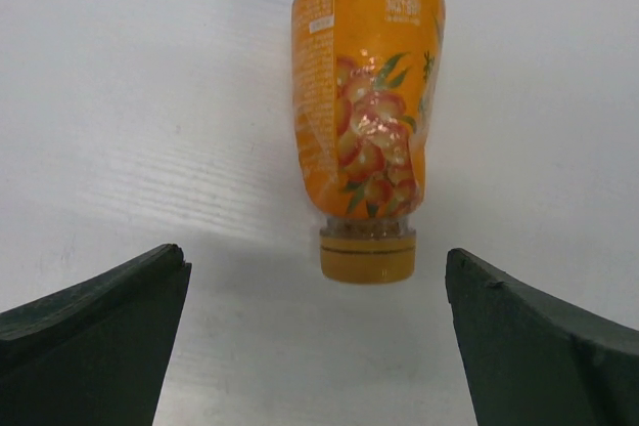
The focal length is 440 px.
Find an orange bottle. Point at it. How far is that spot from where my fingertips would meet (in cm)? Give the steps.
Where the fingertips would meet: at (313, 255), depth ≈ 14.9 cm
Orange bottle: at (366, 128), depth ≈ 15.2 cm
Forward = object depth − fingertip depth = 15.2 − 14.9 = 0.3 cm
Right of the fingertips ≈ 1.8 cm
Down from the fingertips ≈ -4.3 cm
Total distance = √(forward² + right² + down²) = √(0.3² + 1.8² + (-4.3)²) = 4.7 cm
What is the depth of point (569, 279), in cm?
22.0
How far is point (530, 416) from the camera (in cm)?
8.5
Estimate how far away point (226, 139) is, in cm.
20.5
